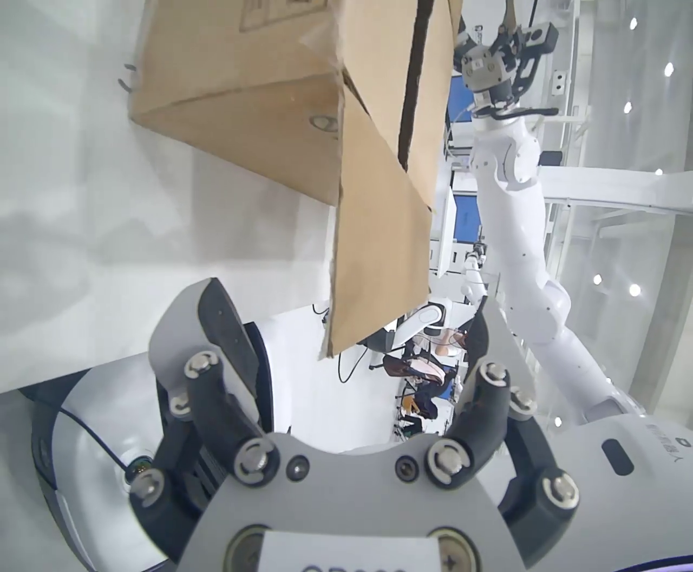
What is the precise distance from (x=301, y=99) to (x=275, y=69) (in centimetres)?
1.6

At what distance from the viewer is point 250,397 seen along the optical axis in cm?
8.6

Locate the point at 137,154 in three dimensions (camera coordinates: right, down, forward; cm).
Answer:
(-15.5, -9.4, 17.5)

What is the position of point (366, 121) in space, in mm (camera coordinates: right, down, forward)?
(6, -81, 126)

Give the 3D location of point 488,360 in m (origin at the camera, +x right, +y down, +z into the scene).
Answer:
(0.045, 0.025, 0.086)

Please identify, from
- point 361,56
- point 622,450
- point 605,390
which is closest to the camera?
point 361,56

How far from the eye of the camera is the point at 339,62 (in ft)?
0.332

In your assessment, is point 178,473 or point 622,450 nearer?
point 178,473

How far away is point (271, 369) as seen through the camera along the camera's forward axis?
2.510 ft

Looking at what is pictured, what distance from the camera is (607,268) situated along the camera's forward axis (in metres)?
4.893

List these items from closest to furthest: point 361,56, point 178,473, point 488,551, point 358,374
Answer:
point 488,551, point 178,473, point 361,56, point 358,374

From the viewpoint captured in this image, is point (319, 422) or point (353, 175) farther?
point (319, 422)

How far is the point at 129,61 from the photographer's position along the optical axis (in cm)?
15.8

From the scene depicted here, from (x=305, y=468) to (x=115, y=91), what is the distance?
0.803 feet

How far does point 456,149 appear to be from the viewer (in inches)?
201.32

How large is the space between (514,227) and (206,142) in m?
0.481

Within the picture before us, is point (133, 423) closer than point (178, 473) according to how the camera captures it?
No

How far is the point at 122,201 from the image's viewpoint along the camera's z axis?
6.77 inches

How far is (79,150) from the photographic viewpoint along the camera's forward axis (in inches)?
5.78

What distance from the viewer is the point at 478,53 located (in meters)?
0.352

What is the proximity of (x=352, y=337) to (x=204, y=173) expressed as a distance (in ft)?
0.660

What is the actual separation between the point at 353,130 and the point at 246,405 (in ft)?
0.386

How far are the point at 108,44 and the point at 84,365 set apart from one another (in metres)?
0.212
